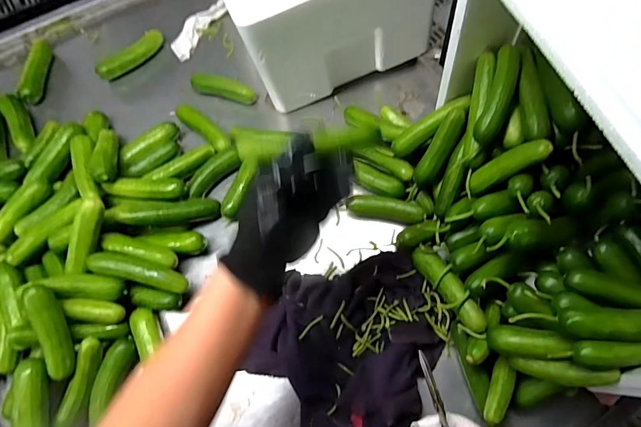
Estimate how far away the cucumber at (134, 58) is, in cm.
66.4
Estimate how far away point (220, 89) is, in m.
0.626
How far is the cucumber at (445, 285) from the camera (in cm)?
48.8
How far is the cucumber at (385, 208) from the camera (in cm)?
56.0
